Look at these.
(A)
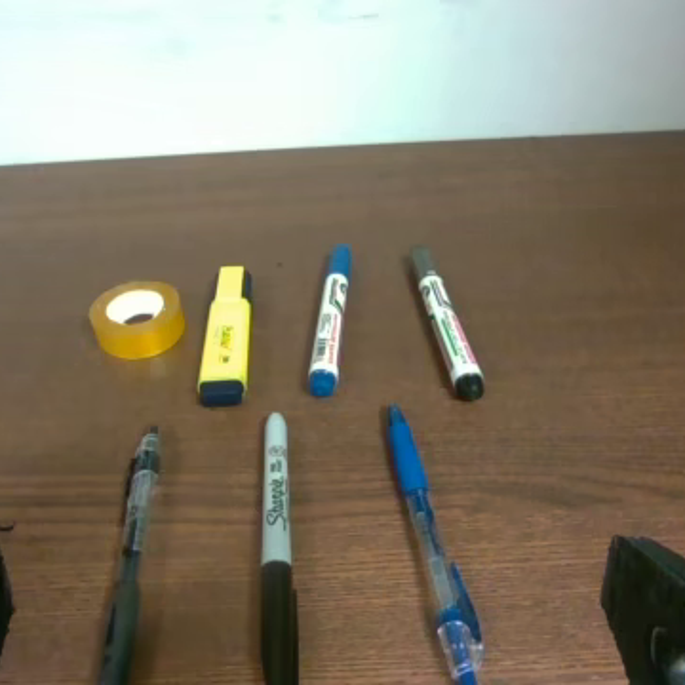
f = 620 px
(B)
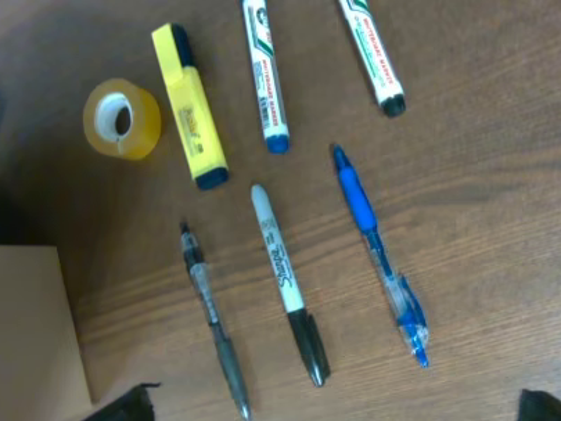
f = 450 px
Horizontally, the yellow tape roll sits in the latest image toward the left.
